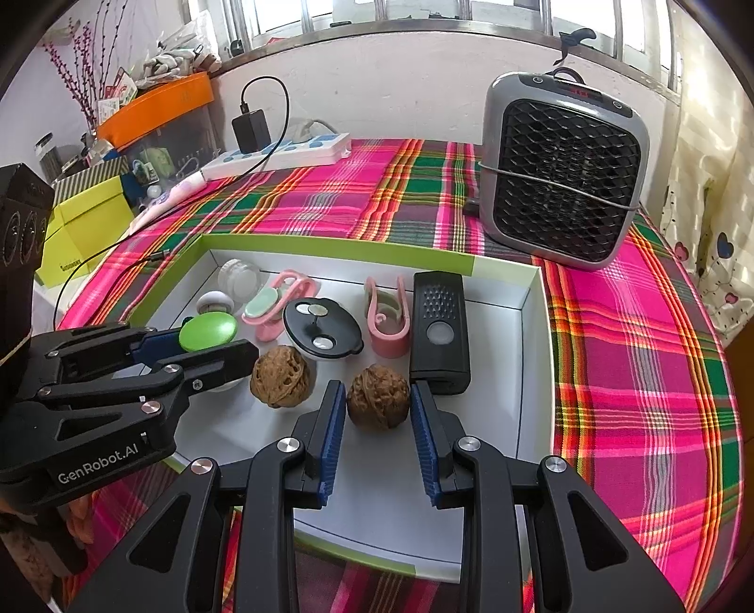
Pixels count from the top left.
Suppose each object is pasted where the other one was. Is the black remote now to the left or right of the grey heater? -> Right
Trading the positions of the grey heater and the black remote, which of them, the black remote or the grey heater, moves to the left? -> The grey heater
Plotting raw top-origin pixel (x, y) centers on a standard y-up chart, which point sits nearer the chart's top, the grey heater or the black remote? -> The black remote
